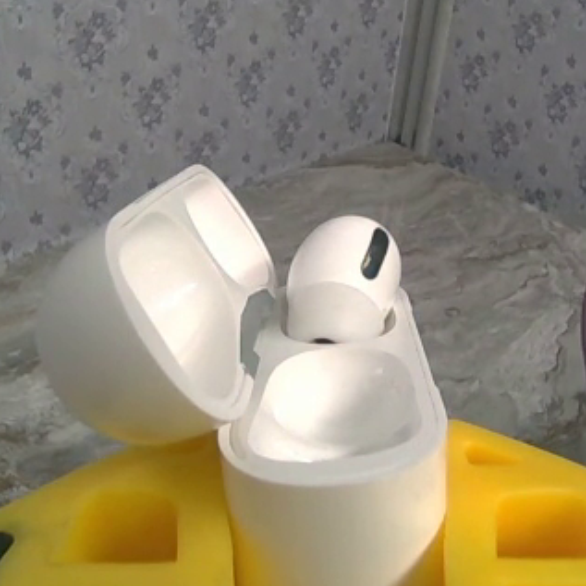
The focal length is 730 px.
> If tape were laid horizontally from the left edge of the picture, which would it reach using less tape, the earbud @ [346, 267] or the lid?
the lid
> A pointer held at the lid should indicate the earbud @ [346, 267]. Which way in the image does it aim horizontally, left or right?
right
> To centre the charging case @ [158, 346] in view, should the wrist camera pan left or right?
left
